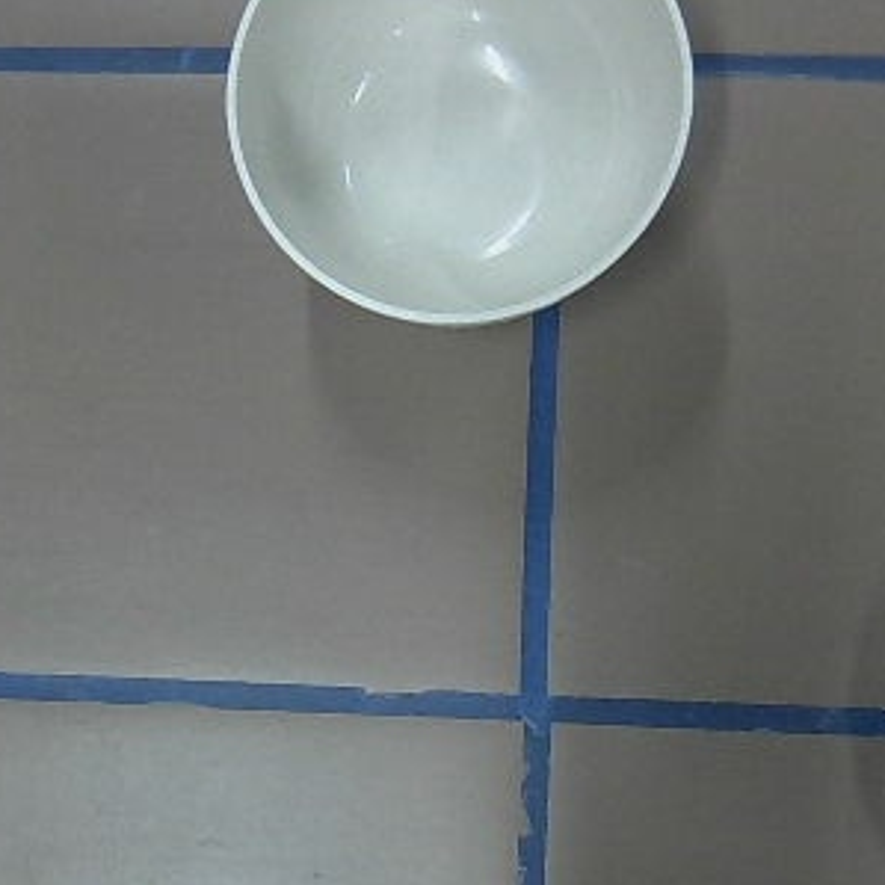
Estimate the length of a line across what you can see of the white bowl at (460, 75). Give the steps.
Real span ≈ 15.0 cm
Edges: (229, 112), (691, 112)
Span in pixels = 691 − 229 = 462 px
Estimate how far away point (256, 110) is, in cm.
45.9
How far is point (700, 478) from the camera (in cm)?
50.3
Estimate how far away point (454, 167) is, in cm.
50.6
